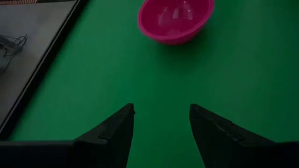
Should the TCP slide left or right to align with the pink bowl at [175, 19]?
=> right
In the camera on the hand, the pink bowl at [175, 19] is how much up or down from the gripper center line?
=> up: 0.076 meters
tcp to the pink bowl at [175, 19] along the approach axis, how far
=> 0.208 meters
